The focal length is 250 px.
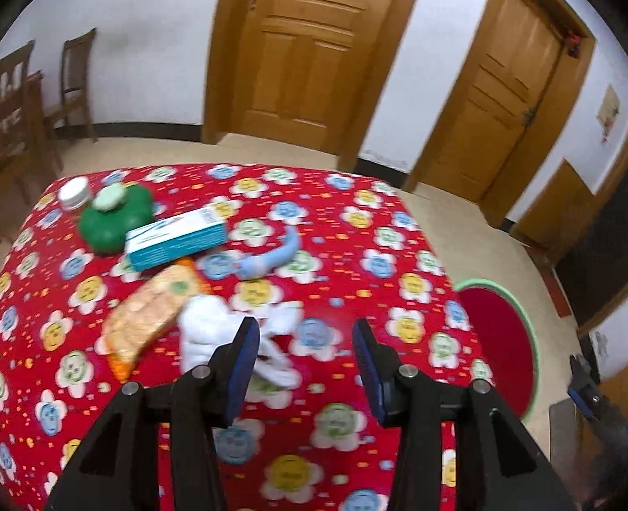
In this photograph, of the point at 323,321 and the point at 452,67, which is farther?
the point at 452,67

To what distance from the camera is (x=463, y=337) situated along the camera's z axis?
0.221 meters

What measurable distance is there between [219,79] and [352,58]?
0.780 metres

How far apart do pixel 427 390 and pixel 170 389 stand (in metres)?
0.083

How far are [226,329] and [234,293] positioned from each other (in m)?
0.060

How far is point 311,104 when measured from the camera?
4.548 feet

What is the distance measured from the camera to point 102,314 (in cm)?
15.0

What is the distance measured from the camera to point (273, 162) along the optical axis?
1.406 metres

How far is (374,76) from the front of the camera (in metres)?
1.050

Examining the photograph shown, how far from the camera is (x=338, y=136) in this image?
5.001ft

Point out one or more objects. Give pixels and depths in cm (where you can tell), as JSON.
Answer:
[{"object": "red flowered tablecloth", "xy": [352, 242], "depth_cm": 27.4}, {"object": "small white jar", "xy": [73, 194]}, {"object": "orange snack bag", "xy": [147, 312], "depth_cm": 14.8}, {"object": "teal box", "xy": [176, 238], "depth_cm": 17.9}, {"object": "green round container", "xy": [114, 222], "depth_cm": 18.6}, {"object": "blue tube", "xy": [271, 258], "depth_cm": 20.9}]

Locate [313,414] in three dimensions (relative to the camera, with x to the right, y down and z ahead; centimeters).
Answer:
(0.0, 10.9, 15.0)

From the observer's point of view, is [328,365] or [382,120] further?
[382,120]

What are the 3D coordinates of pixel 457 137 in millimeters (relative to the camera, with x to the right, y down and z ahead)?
(1028, -841, 1443)

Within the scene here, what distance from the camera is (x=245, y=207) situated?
0.267 meters

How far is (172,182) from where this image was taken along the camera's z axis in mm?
268

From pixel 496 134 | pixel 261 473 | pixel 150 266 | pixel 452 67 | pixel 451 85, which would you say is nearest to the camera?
pixel 261 473

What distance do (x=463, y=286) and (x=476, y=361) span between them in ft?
0.476
